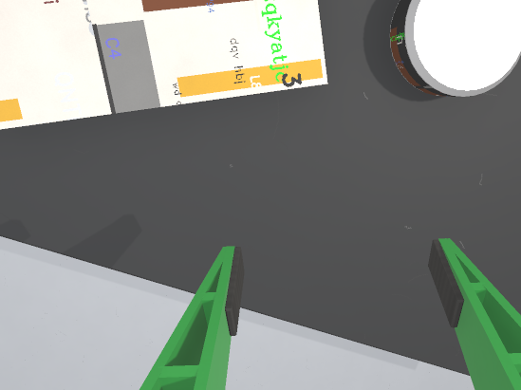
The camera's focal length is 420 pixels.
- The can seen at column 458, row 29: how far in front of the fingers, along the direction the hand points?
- 0.172 m
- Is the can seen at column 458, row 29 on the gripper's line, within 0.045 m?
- Nope
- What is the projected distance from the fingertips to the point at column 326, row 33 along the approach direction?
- 0.194 m
